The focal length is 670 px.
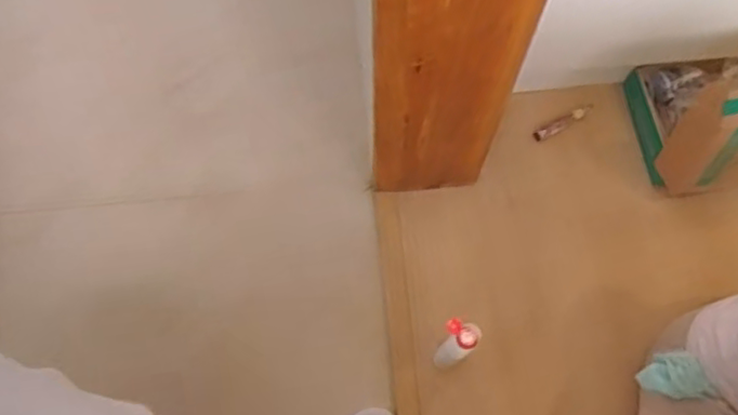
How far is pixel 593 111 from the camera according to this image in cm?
147.1

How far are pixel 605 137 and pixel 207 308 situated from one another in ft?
3.050

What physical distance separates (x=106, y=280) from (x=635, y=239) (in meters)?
1.113

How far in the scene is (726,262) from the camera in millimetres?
1320

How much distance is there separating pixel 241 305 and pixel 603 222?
30.44 inches

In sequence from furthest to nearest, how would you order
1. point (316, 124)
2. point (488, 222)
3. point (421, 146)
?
point (316, 124), point (488, 222), point (421, 146)

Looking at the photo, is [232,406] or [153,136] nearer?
[232,406]

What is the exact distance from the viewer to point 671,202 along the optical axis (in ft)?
4.618

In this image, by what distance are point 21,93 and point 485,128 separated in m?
1.172

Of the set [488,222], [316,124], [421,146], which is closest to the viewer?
[421,146]

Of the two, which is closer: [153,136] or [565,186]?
[565,186]

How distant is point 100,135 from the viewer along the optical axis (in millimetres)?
1597

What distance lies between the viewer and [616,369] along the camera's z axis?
1226 millimetres

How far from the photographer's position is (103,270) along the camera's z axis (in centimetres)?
143.8

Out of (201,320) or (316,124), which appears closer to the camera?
(201,320)

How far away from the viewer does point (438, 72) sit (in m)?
0.970

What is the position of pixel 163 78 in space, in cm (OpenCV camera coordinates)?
(-50.8, -32.0, 165.5)

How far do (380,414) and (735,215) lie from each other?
82.0 centimetres

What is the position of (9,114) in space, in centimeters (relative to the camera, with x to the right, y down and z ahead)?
(-86.9, -22.6, 161.5)

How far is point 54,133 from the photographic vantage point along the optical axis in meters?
1.599

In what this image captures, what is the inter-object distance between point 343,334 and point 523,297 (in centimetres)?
36.3

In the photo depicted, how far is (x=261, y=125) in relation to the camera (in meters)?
1.570

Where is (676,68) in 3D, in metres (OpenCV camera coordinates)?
(0.656, -0.296, 1.425)
